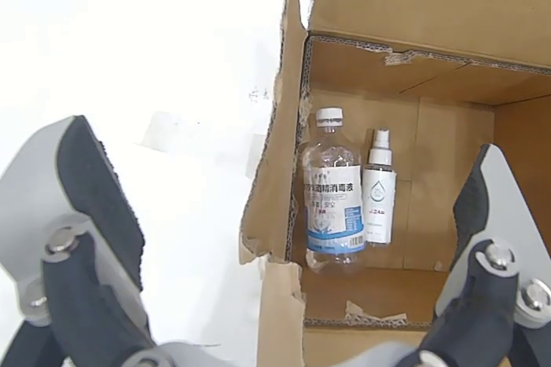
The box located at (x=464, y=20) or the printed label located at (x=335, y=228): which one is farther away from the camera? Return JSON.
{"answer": "printed label"}

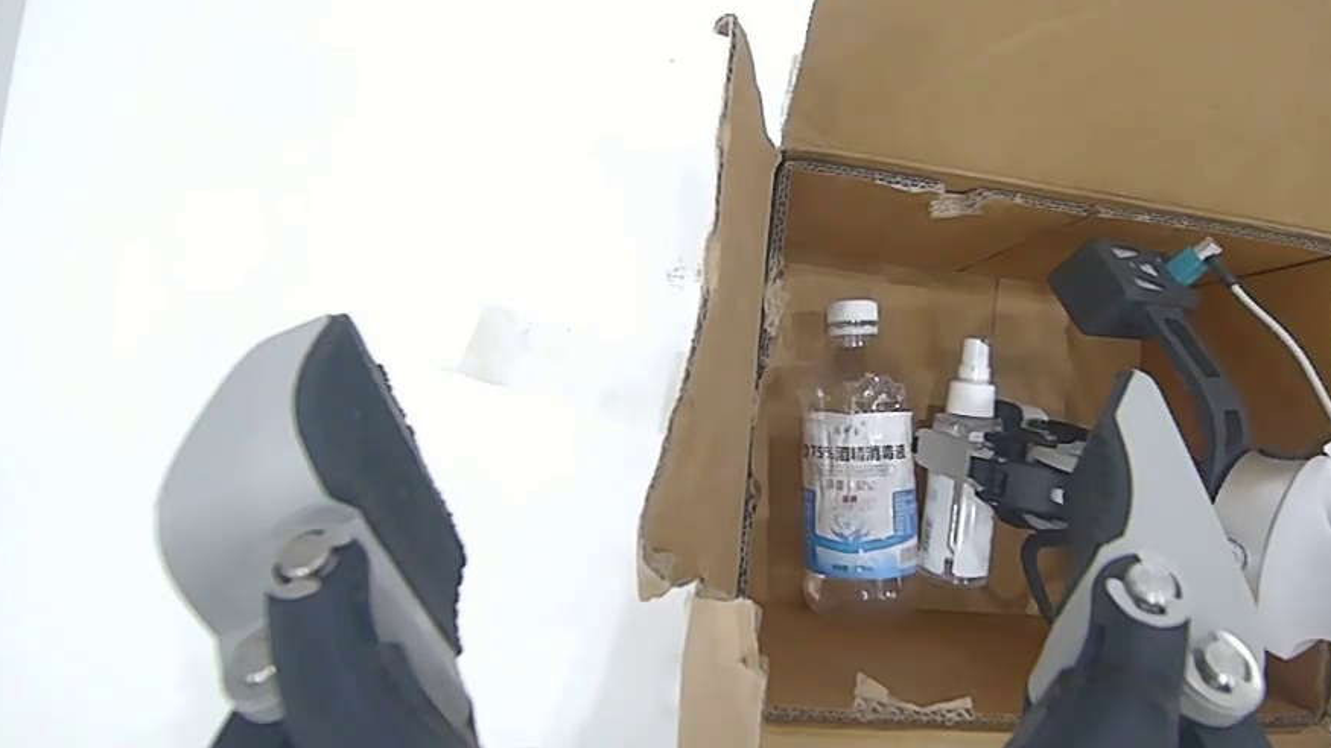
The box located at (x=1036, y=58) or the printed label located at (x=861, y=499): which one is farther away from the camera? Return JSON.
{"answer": "printed label"}

